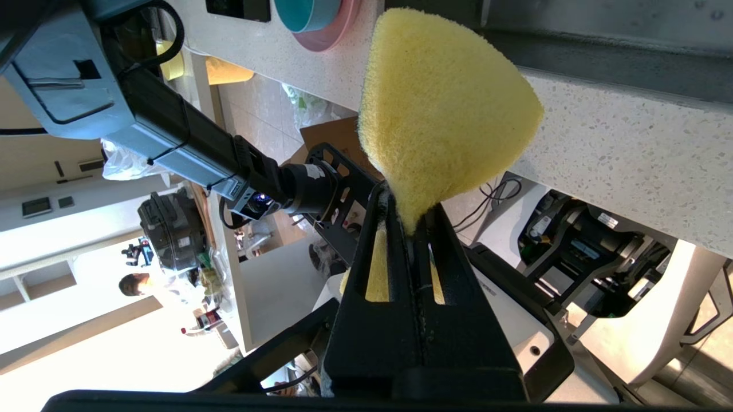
Guess how far point (327, 226) is from the lens. Say it as you would aloud.
Answer: twenty-seven inches
Looking at this photo, what's the depth of point (638, 369)? Say it as you would aloud.
Answer: thirty-eight inches
Is the gap between the camera and point (404, 30) smaller than 9 inches? (yes/no)
Answer: yes
camera to point (242, 29) distance pls
Say it as you would aloud.
Answer: thirty-one inches
How far is point (242, 29) located from point (638, 369)? Say it as you would aloud.
Answer: fifty inches
Which is closest to the camera between point (170, 253) and point (670, 141)?
Answer: point (670, 141)
Give me the depth of point (342, 123). Say it as you would aloud.
Answer: seventy inches
